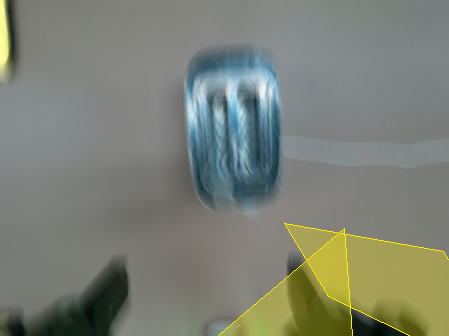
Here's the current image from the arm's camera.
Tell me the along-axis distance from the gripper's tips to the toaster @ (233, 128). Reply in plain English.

Something like 29.5cm.

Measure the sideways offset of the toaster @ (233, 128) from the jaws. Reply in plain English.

Best guess: 2.6cm right.

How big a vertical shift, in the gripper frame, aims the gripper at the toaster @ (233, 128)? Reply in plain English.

It's 9.3cm up.

